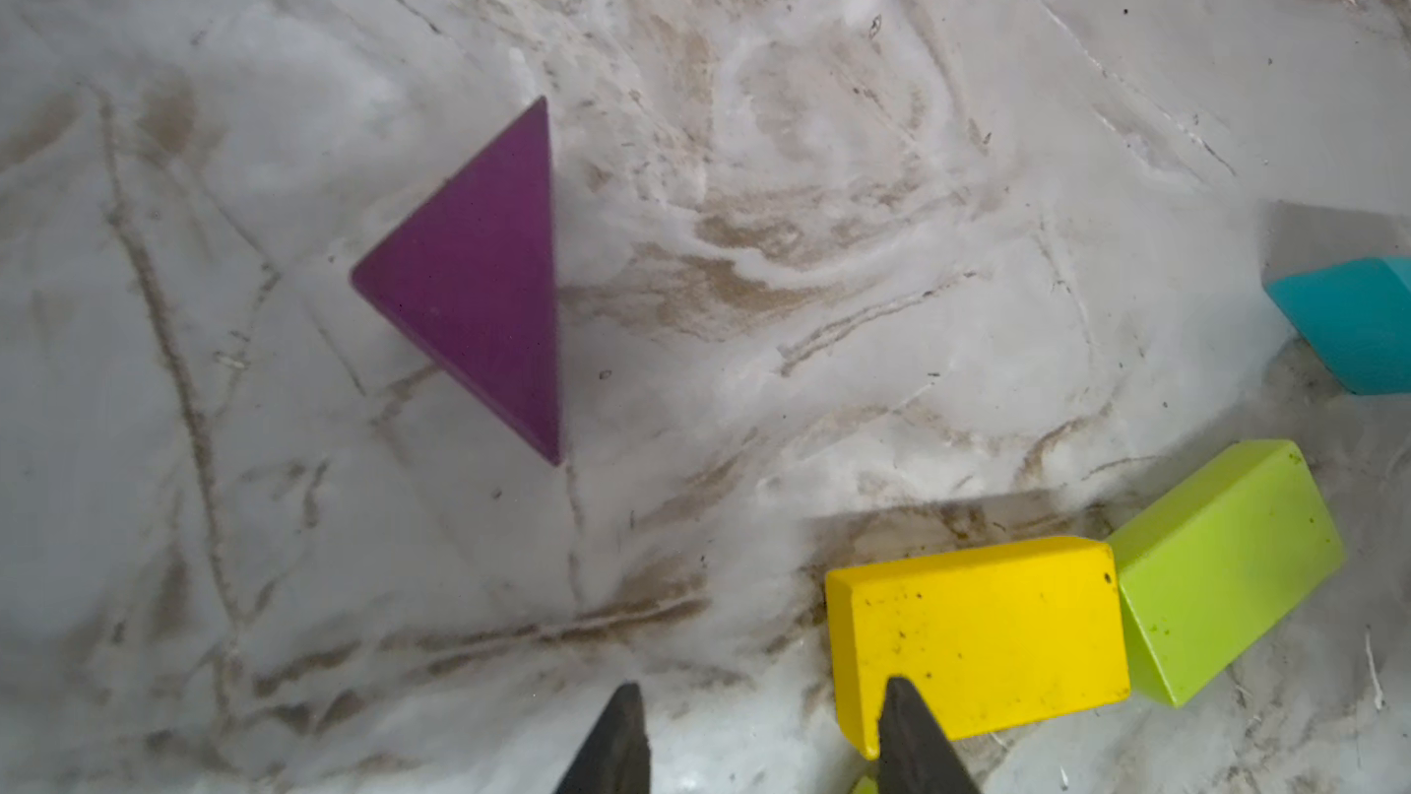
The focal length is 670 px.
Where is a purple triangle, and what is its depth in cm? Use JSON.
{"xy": [461, 273], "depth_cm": 10.2}
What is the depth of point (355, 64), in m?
0.130
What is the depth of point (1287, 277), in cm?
17.4
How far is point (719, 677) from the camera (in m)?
0.132
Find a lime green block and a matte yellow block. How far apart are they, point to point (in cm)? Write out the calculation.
Lime green block: at (1236, 544), depth ≈ 14.9 cm
Matte yellow block: at (993, 622), depth ≈ 13.2 cm
Offset across the image ≈ 6.1 cm
Depth offset = 14.9 − 13.2 = 1.7 cm
Straight-line distance = √(offset across the image² + depth offset²) = √(6.1² + 1.7²) = 6.3 cm
